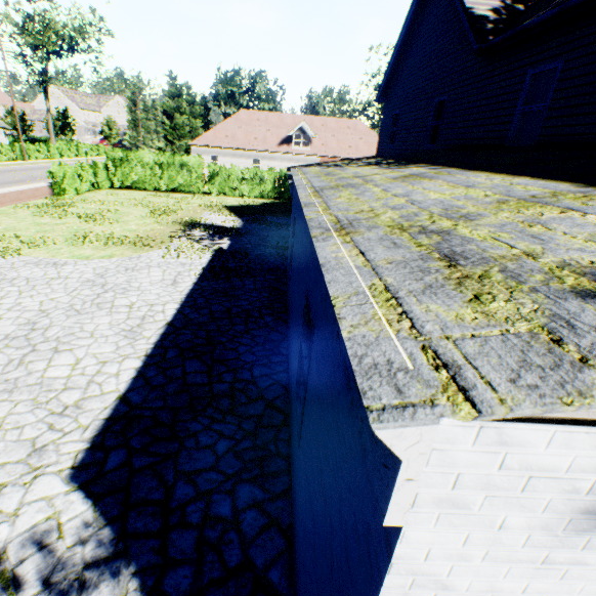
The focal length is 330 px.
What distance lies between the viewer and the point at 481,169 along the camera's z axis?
4.71m

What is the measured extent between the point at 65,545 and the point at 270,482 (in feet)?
7.57

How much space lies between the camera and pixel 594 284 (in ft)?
4.30

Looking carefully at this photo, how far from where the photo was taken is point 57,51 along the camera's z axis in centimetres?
4939

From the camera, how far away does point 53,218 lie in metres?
15.4

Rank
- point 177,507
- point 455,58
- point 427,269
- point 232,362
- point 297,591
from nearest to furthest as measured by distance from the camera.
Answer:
1. point 427,269
2. point 297,591
3. point 177,507
4. point 232,362
5. point 455,58

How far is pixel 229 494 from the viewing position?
13.7 feet

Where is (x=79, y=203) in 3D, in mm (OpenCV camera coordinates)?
(-13102, -5684, 19049)

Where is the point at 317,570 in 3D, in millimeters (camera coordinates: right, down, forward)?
(125, 1760, 2169)

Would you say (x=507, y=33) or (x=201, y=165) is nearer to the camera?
(x=507, y=33)

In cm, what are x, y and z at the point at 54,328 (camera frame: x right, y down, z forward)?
(-537, 66, 708)

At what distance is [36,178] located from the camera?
2633 cm

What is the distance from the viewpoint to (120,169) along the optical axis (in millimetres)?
23941

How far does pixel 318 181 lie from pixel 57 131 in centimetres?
6961

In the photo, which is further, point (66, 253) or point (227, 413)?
point (66, 253)

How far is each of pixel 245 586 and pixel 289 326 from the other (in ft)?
15.3

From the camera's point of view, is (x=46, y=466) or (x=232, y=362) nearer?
(x=46, y=466)

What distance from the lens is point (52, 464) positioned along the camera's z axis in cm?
426

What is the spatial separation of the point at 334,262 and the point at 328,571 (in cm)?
172

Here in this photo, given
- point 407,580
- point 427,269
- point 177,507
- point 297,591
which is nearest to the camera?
point 407,580

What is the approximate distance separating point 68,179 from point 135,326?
18.2m

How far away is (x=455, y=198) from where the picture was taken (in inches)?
122

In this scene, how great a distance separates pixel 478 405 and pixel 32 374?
7.21 m
